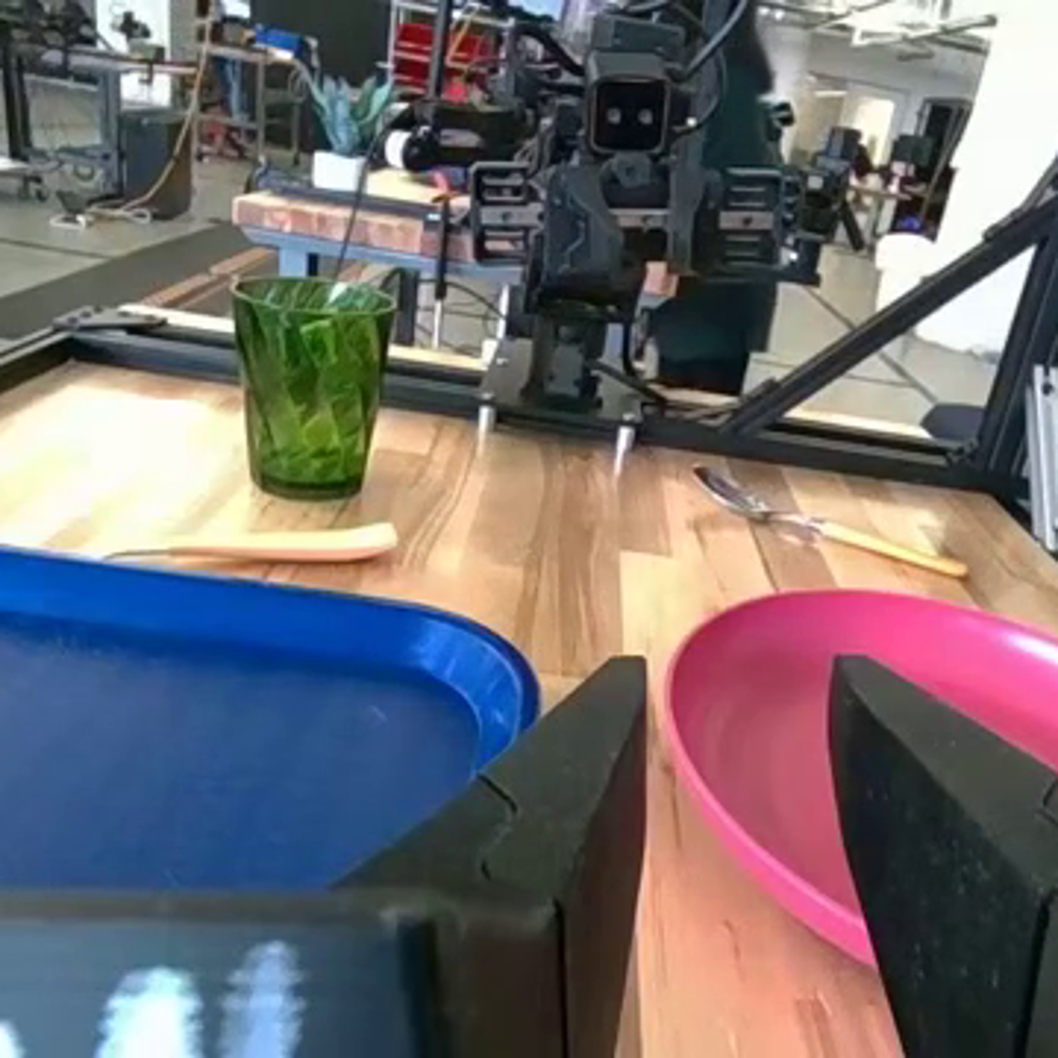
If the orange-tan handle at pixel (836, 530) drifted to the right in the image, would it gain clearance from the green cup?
Yes

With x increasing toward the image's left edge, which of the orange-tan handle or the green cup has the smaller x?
The orange-tan handle

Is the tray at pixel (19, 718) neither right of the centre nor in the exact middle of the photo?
Yes

